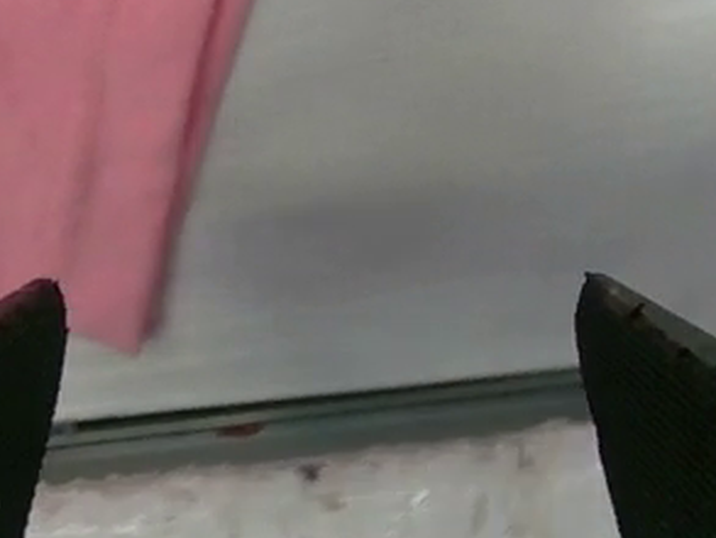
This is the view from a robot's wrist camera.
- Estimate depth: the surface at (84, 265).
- About 18.4 cm.
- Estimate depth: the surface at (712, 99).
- About 15.9 cm.
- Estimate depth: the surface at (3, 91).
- About 17.0 cm.
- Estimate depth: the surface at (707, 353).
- About 12.1 cm.
